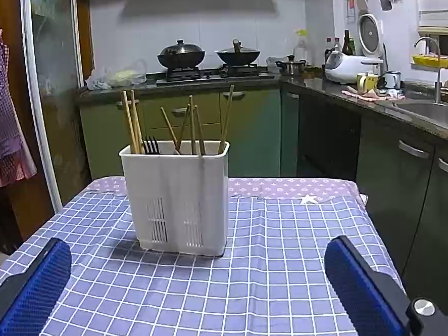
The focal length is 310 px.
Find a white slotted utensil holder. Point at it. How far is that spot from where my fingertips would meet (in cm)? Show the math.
Where the fingertips would meet: at (196, 242), depth ≈ 12.9 cm
White slotted utensil holder: at (178, 195), depth ≈ 41.3 cm
Ahead = object depth − fingertip depth = 41.3 − 12.9 = 28.4 cm
Right of the fingertips ≈ -2.3 cm
Down from the fingertips ≈ 1.5 cm
Distance = √(ahead² + right² + down²) = √(28.4² + (-2.3)² + 1.5²) = 28.5 cm
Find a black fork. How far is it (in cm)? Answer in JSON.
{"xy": [150, 145], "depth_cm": 46.1}
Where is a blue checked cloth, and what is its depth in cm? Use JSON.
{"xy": [197, 328], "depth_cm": 31.4}
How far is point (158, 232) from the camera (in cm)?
44.5
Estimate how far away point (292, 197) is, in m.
0.59
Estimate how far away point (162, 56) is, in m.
1.99
